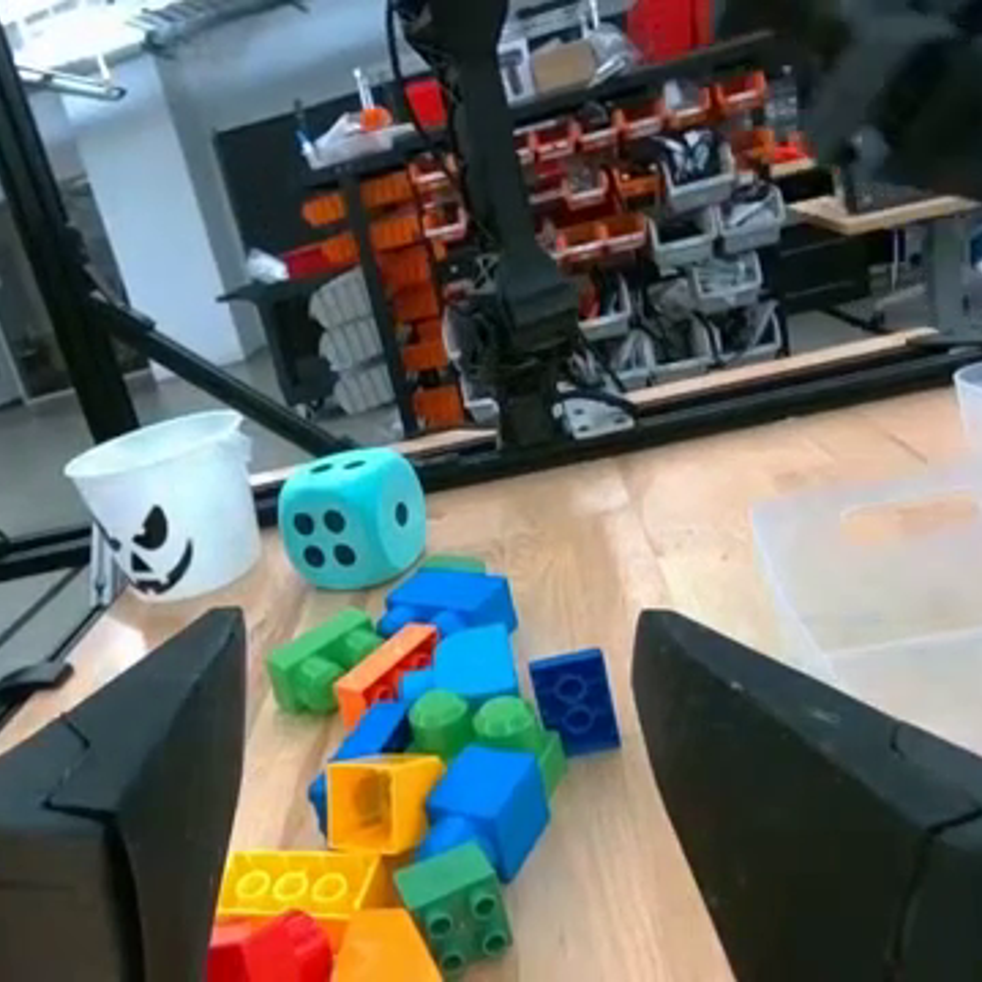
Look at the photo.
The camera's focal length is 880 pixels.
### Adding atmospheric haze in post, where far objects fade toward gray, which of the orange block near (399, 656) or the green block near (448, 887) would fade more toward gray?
the orange block

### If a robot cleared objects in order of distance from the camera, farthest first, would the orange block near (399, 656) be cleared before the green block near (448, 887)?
yes

